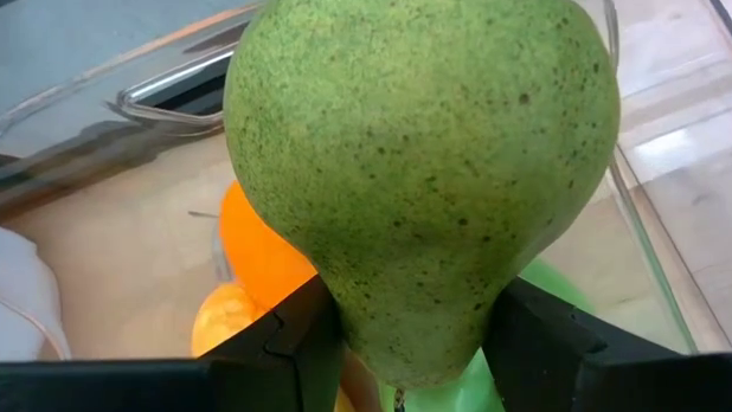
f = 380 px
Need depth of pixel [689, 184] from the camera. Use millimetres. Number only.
171
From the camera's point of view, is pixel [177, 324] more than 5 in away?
Yes
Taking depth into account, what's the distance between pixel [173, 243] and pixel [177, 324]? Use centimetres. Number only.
4.3
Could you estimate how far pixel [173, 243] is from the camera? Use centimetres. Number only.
20.4
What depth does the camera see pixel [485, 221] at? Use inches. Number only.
2.5
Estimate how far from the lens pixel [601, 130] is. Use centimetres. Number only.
6.7
